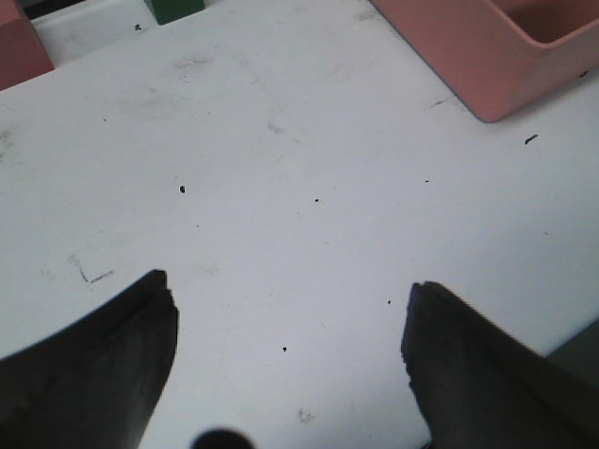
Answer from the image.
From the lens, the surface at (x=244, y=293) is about 33.6 cm away.
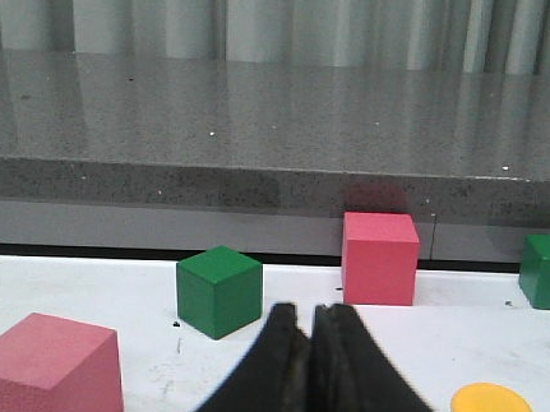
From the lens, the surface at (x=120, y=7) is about 108.7 cm away.
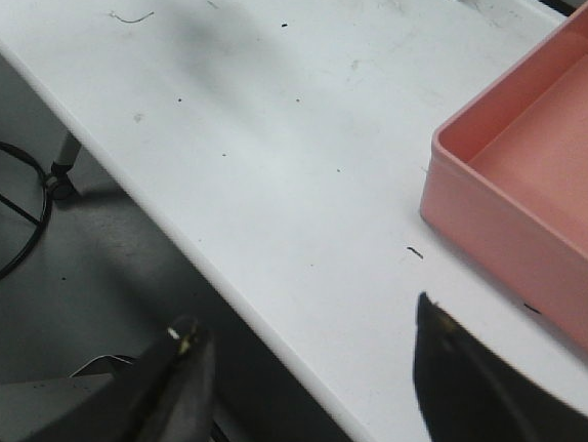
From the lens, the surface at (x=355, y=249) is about 42.3 cm away.
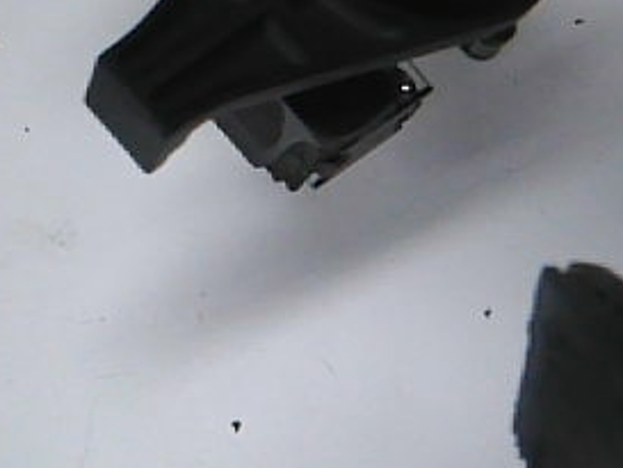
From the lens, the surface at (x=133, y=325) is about 33.4 cm away.
